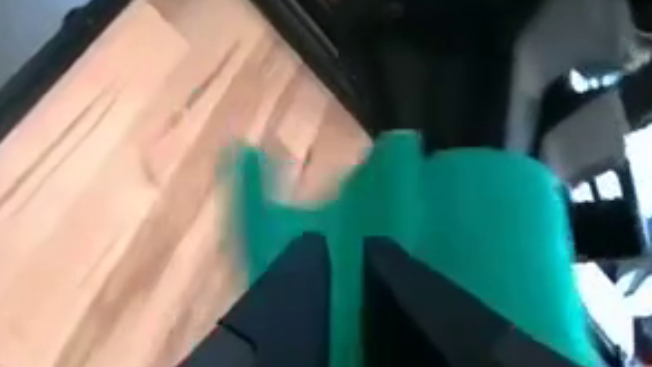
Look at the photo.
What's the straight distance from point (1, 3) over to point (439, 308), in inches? Roughly 56.2 in
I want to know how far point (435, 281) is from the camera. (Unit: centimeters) Roughly 8.9 cm
